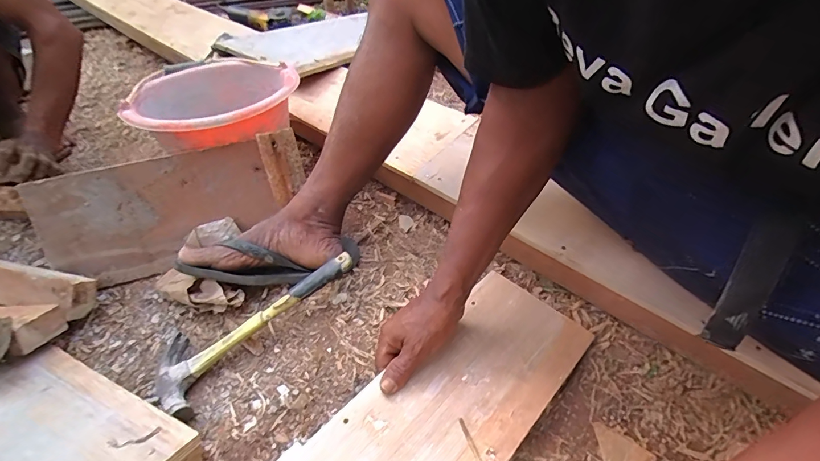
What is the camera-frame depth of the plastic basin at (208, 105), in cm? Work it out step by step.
Edge pixels: (117, 115), (299, 81)
Physical span parallel to the image plane ≈ 33.9 cm
Span in pixels = √((299 − 117)² + (115 − 81)²) = 185 px
Focal length ≈ 410 px
Depth = focal length × physical span / span in pixels = 410 × 33.9 / 185 = 75.1 cm
